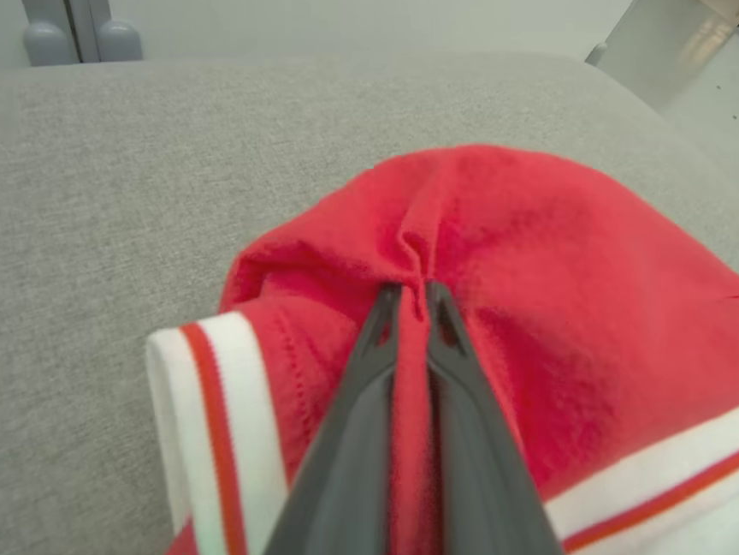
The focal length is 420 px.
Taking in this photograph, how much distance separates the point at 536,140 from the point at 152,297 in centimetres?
27.0

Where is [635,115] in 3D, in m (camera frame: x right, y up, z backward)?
(0.270, 0.165, -0.397)

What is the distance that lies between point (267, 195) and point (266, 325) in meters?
0.119

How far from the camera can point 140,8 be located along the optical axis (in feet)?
1.492

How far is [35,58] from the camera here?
431 millimetres

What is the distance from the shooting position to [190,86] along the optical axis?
9.11 inches

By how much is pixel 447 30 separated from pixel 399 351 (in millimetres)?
729

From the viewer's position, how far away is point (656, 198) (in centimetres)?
30.9

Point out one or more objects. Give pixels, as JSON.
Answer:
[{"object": "garment", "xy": [539, 259]}]

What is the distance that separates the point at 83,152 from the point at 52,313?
81 millimetres

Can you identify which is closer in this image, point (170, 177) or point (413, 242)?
point (413, 242)

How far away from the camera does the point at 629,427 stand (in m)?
0.092

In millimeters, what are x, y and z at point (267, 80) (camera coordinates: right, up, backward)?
(-62, 121, -256)

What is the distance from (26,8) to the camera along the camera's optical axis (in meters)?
0.406

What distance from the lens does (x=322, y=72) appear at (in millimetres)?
280

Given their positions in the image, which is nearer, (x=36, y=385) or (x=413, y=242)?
(x=413, y=242)

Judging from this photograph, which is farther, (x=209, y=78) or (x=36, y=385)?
(x=209, y=78)

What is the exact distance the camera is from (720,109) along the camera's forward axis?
70.92 inches
